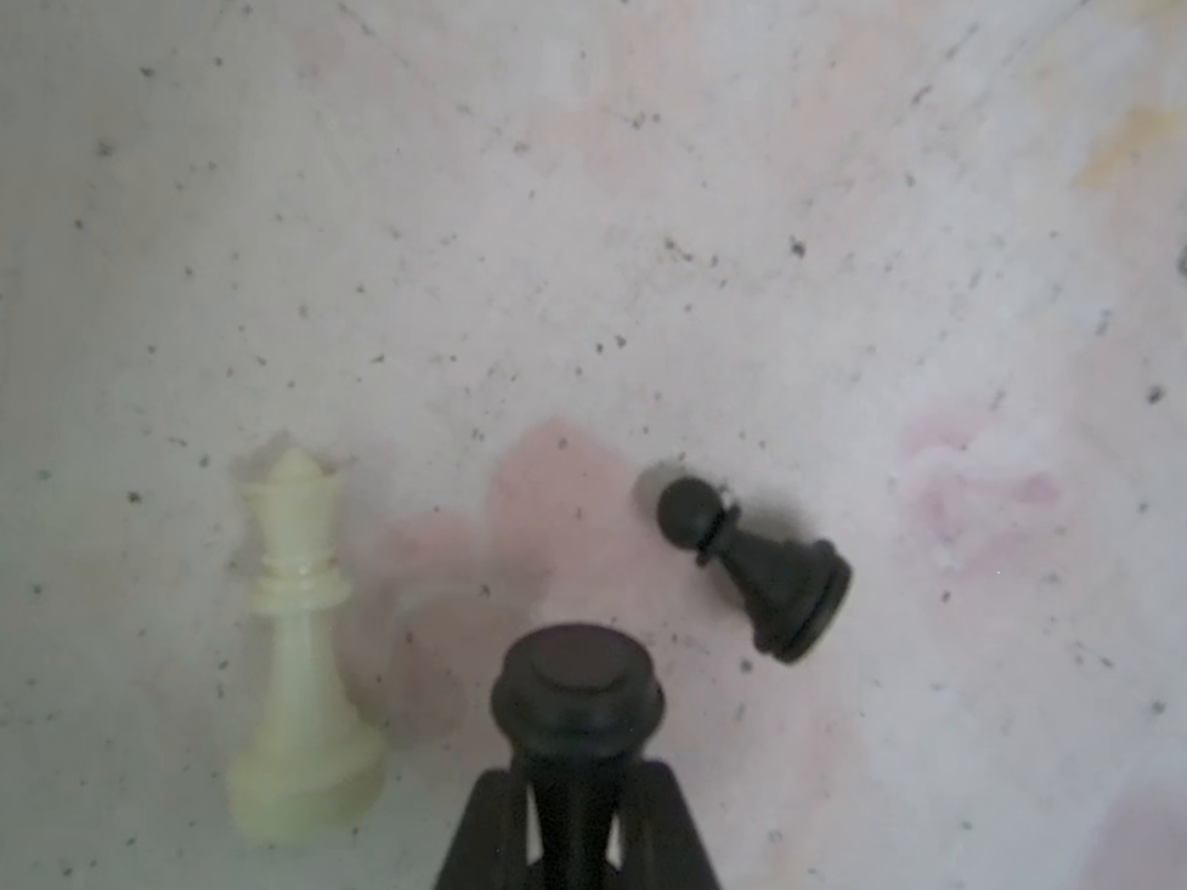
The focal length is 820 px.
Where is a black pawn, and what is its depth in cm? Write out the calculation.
Pixel: (761, 559)
Edges: (658, 528), (834, 617)
Apparent span = sqrt((834 - 658)**2 + (617 - 528)**2) = 197 px
True span ~ 2.4 cm
Depth = focal length * true span / apparent span = 820 * 2.4 / 197 = 10.0 cm
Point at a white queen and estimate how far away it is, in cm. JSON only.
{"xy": [297, 667], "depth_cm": 10.0}
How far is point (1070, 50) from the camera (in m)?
0.108
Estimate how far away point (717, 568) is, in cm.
11.2
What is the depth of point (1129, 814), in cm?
11.5
